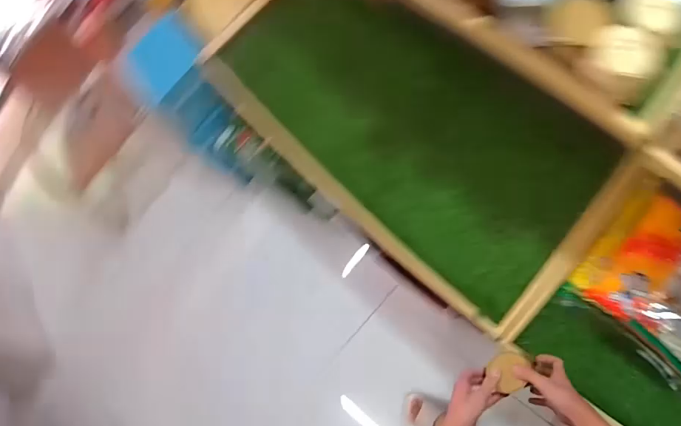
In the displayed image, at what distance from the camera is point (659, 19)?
0.394m

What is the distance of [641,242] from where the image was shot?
0.744 m

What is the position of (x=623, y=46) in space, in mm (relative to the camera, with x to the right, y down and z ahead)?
(313, -194, 421)

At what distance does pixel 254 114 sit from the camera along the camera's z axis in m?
1.317

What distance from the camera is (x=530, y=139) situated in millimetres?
927

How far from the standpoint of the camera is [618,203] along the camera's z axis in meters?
0.786

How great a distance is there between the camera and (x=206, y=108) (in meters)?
1.455

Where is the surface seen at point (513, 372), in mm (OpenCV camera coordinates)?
(267, 267, 675)

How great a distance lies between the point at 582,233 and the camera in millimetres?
813

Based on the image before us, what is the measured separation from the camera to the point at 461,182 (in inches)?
38.01

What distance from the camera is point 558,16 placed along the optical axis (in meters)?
0.463

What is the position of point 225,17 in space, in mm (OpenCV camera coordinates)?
(-434, -634, 1427)
